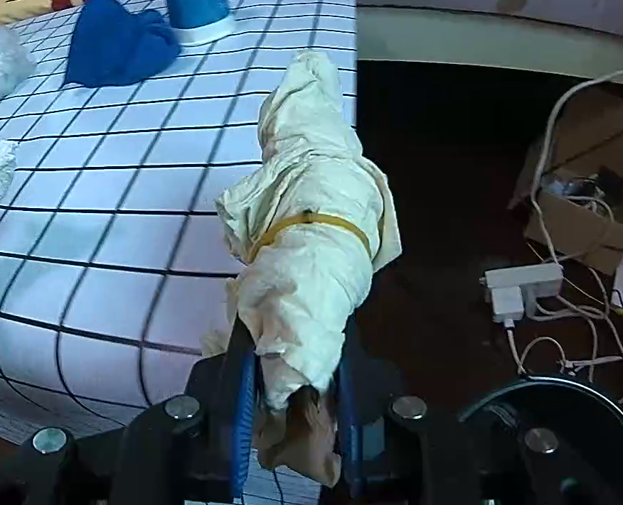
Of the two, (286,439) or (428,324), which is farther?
(428,324)

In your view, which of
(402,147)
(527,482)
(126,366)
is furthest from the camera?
(402,147)

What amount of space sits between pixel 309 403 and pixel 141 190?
18.6cm

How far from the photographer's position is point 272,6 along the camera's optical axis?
16.29 inches

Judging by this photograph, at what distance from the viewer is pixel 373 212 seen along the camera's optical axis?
12.4 centimetres

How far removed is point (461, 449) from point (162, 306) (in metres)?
0.151

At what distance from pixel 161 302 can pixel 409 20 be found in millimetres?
603

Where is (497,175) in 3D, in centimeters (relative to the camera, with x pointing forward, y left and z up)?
(86.4, -39.8, 15.6)

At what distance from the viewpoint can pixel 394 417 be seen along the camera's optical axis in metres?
0.080

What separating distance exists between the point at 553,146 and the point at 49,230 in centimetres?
93.6

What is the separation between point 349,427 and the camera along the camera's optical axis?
0.080 meters

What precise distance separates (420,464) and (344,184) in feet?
0.246

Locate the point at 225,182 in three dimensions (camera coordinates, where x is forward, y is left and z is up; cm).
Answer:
(23.7, 4.8, 3.8)

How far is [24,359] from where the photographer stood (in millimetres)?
181

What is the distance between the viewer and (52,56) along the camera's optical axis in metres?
0.406

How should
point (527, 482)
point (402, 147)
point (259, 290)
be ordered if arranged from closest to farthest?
point (527, 482) → point (259, 290) → point (402, 147)

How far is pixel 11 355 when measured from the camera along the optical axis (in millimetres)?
182

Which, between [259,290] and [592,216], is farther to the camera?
[592,216]

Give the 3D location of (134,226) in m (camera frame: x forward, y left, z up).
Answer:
(0.221, 0.094, 0.013)

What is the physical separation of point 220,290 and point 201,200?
0.062 metres

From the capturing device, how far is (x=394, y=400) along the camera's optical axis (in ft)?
0.278

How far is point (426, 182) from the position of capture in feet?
2.827

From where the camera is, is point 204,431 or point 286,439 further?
point 286,439
